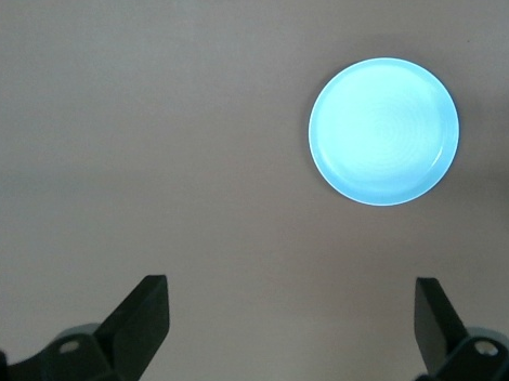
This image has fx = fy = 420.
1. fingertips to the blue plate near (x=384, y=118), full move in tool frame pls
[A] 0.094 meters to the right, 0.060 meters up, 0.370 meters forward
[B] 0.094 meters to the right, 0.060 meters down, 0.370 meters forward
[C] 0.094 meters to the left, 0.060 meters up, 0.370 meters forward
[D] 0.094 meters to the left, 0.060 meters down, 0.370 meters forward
A
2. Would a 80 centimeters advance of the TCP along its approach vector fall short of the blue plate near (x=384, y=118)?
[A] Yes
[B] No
B
